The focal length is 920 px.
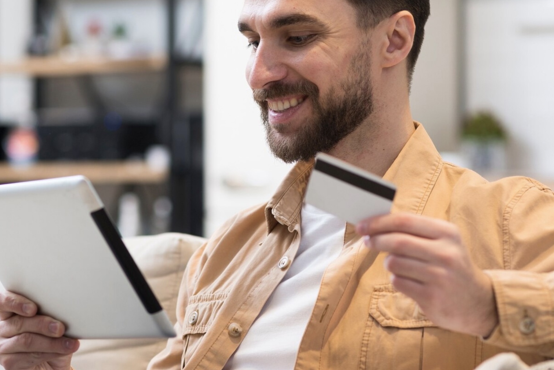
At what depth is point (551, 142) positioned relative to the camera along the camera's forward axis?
3.74 metres

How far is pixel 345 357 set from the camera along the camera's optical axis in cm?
120

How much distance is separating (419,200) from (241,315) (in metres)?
0.30

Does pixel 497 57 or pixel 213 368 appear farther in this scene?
pixel 497 57

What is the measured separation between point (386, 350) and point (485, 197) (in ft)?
0.82

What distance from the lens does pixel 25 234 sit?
1.09m

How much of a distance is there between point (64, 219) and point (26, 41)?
414 centimetres

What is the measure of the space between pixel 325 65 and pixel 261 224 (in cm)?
29

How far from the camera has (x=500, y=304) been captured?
1.03 meters

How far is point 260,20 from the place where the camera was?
1369 mm

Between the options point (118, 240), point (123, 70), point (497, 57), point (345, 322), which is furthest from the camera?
point (123, 70)

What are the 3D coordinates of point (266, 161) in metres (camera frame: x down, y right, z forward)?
(-0.09, -0.04, 3.51)

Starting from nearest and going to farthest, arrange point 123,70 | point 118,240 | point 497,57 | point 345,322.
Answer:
point 118,240, point 345,322, point 497,57, point 123,70

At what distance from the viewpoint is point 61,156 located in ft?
14.7

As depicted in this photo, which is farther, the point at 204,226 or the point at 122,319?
the point at 204,226

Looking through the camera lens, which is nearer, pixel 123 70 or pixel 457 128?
pixel 457 128

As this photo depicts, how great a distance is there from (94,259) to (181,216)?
321 cm

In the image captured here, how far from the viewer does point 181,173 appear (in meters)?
4.17

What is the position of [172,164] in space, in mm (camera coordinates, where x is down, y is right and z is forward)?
(-93, -471, 4157)

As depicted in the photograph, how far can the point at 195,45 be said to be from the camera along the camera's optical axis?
4.66m

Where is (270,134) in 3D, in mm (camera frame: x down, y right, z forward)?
(-78, -10, 1421)

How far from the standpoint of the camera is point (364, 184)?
95cm

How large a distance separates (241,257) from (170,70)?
2.96 m
